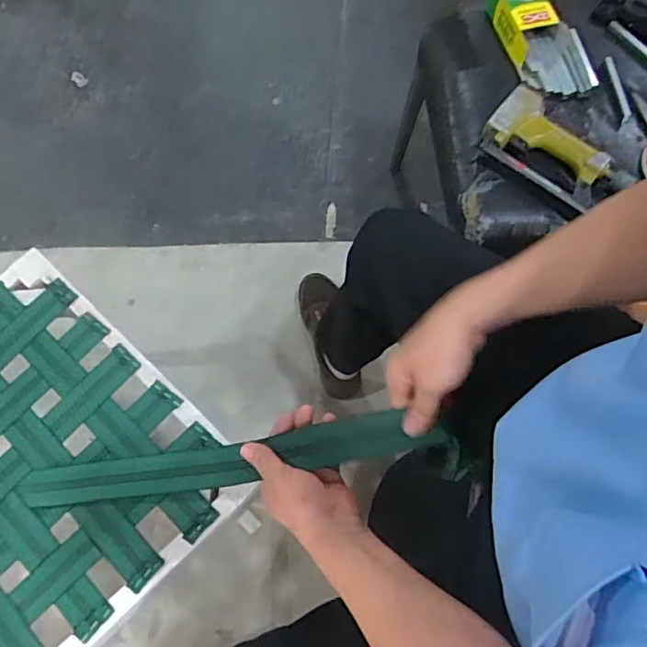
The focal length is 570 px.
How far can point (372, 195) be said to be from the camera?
1.353 meters

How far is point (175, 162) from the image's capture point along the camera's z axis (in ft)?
4.575

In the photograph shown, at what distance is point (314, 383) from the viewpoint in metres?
1.155

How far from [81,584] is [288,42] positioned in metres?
1.377

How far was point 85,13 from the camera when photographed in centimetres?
162.8

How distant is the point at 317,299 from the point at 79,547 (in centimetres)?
64.6

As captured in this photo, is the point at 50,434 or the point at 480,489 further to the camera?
the point at 50,434

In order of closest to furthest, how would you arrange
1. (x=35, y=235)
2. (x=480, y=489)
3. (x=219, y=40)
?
(x=480, y=489) < (x=35, y=235) < (x=219, y=40)

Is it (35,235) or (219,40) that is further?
(219,40)

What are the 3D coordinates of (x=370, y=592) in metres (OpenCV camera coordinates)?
(0.040, 0.227, 0.479)

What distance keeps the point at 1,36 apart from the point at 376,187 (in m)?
1.117

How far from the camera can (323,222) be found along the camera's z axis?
1.313 metres

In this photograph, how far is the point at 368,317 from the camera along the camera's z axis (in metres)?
0.751

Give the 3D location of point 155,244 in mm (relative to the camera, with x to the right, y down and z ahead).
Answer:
(-393, -186, 1330)

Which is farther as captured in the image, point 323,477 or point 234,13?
point 234,13

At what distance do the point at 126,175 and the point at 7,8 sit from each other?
74.1 cm

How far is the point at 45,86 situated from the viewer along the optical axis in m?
1.500

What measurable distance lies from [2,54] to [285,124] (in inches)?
31.43

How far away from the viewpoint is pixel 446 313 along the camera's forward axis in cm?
52.9

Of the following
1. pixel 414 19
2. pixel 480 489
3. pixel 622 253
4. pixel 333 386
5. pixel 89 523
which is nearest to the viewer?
pixel 622 253

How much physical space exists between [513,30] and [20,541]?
0.952 metres

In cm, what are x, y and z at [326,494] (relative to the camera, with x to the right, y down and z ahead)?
(0.3, 17.0, 56.3)

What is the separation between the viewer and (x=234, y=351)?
1.195 m
